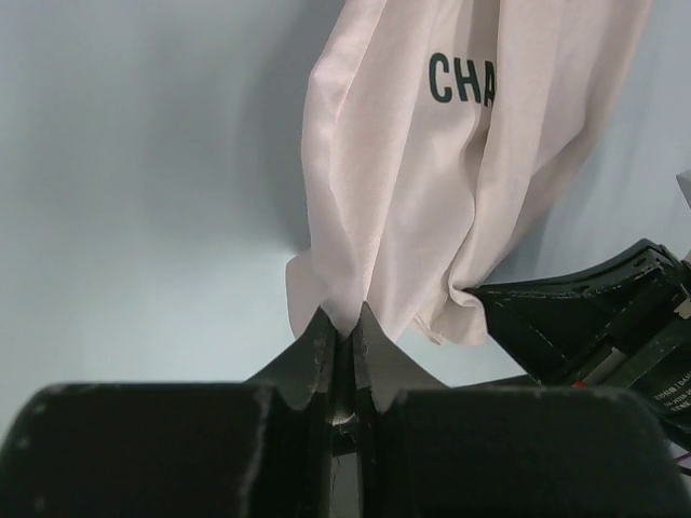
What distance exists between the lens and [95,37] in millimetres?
176

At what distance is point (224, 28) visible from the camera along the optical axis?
194mm

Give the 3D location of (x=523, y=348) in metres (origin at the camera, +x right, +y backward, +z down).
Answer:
(0.112, -0.270, 0.055)

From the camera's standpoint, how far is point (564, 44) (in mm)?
281

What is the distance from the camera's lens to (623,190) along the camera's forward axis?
1.158 ft

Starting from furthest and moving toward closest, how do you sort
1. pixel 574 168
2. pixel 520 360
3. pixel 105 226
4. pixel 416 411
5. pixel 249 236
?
pixel 574 168
pixel 520 360
pixel 249 236
pixel 105 226
pixel 416 411

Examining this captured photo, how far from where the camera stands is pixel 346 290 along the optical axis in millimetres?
132

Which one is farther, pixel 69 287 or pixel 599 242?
pixel 599 242

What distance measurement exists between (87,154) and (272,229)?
9.3 centimetres

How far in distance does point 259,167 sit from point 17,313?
0.133 metres

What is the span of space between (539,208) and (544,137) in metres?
0.052

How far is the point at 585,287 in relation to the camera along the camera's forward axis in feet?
0.802

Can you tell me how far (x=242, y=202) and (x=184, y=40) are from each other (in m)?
0.079

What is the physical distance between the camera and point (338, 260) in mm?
140

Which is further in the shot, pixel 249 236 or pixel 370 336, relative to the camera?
pixel 249 236

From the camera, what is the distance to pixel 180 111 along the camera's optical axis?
0.197m

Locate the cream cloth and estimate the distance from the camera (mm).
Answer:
[378, 194], 170 mm

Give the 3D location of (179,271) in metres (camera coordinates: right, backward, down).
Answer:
(-0.088, -0.219, 0.005)
